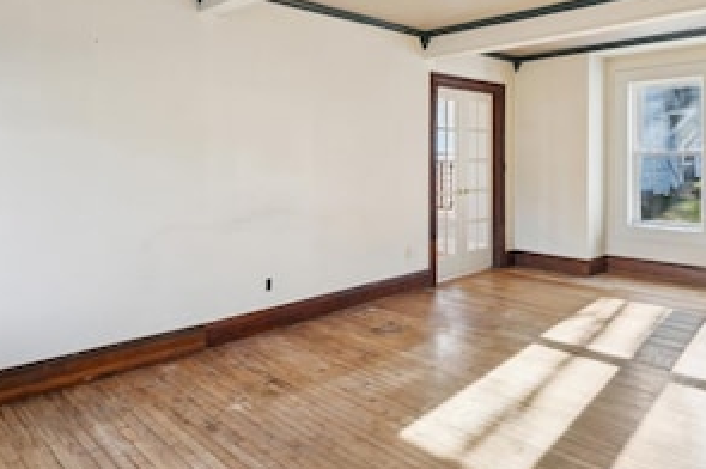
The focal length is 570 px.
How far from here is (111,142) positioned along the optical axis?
3.46 meters

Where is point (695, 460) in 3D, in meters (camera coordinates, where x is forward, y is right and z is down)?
(2.80, 1.52, 0.97)

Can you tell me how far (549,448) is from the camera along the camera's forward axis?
9.46 feet

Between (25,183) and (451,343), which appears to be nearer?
(25,183)

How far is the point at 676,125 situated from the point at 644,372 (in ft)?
11.5

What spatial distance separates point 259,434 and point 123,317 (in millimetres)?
1309

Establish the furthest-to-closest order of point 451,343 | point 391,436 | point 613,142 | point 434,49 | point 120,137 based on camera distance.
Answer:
1. point 613,142
2. point 434,49
3. point 451,343
4. point 120,137
5. point 391,436

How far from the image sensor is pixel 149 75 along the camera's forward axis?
3.57m

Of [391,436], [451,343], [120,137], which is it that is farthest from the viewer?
[451,343]

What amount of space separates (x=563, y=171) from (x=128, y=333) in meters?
4.93

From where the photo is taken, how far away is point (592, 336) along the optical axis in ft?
14.7

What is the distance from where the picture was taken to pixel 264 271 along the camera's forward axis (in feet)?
14.6

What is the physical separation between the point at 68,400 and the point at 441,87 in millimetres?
4450

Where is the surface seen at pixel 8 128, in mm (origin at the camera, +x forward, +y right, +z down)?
(3027, -1944, -614)

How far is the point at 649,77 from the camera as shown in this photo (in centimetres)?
614

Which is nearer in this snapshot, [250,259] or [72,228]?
[72,228]

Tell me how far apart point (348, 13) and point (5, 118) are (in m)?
2.86

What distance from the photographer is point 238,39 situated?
4.01 metres

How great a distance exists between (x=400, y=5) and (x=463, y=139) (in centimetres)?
211

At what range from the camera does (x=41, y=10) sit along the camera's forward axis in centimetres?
306

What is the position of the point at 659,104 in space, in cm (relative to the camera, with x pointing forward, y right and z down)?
(624, 334, -149)

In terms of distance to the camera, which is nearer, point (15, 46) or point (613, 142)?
point (15, 46)

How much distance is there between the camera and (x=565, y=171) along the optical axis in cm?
648
